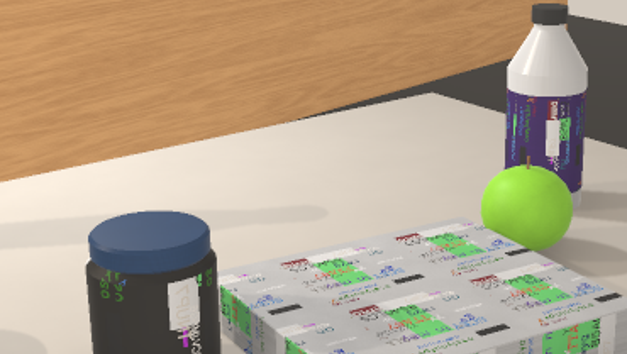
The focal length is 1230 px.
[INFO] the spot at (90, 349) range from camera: 81.4 cm
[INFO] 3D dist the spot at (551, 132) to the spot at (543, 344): 31.7 cm
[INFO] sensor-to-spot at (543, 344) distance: 74.4 cm
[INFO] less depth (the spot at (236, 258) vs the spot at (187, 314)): the spot at (187, 314)
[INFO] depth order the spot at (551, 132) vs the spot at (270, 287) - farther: the spot at (551, 132)
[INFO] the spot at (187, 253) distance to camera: 72.9 cm
